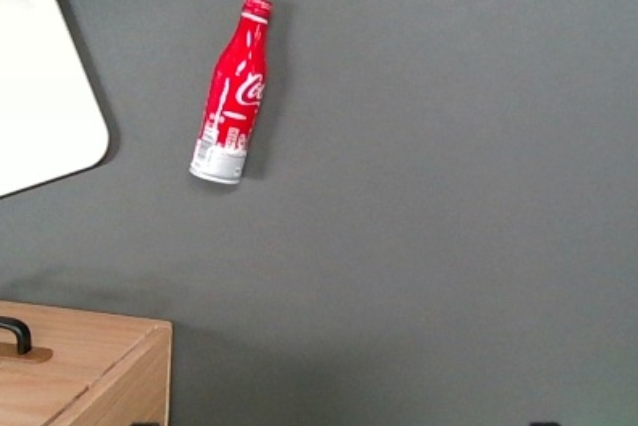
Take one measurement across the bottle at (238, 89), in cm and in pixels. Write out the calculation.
Physical size ≈ 5.0 cm
Opposite edges: (212, 83), (262, 95)
Apparent size = √((262 − 212)² + (95 − 83)²) = 51 px
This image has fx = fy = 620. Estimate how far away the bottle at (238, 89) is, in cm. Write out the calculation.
Distance = focal length × physical size ÷ apparent size = 620 × 5.0 ÷ 51 = 60.8 cm
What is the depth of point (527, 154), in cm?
66.1
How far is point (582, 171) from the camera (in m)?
0.664
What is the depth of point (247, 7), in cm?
60.8
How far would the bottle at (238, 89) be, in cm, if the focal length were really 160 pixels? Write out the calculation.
Distance = focal length × physical size ÷ apparent size = 160 × 5.0 ÷ 51 = 15.7 cm
